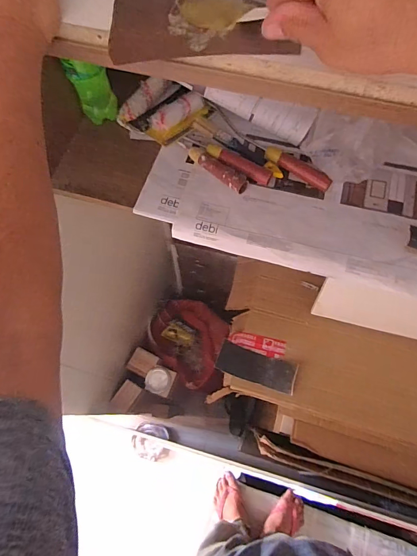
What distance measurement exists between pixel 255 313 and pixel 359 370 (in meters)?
0.368

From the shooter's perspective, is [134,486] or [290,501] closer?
[290,501]

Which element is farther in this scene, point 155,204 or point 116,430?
point 116,430

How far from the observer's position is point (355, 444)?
1.058 m

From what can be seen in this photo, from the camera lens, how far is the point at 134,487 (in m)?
1.777

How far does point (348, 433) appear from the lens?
1.067m

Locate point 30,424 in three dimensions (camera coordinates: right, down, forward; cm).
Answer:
(-9.8, 8.0, 19.2)

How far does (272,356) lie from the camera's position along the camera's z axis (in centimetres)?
108.2

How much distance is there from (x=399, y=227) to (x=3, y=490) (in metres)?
0.588

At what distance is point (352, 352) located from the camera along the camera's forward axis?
1.117 metres

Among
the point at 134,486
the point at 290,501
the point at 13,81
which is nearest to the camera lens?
the point at 13,81

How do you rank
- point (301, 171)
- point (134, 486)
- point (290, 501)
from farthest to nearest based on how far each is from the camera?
point (134, 486) > point (290, 501) > point (301, 171)

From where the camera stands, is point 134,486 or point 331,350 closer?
point 331,350

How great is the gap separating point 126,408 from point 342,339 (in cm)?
86.1

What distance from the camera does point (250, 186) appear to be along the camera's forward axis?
1.932ft

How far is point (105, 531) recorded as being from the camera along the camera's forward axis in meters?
1.685

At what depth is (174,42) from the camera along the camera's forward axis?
11.23 inches

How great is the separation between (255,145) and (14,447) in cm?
56.8

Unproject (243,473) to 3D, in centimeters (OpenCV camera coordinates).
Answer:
(14.4, 79.7, 143.4)

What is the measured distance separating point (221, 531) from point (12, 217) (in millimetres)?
904

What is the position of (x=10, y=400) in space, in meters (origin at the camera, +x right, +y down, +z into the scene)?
(-0.109, 0.067, 0.193)

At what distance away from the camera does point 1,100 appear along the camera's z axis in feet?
0.875

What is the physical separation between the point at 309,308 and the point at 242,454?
105.5cm
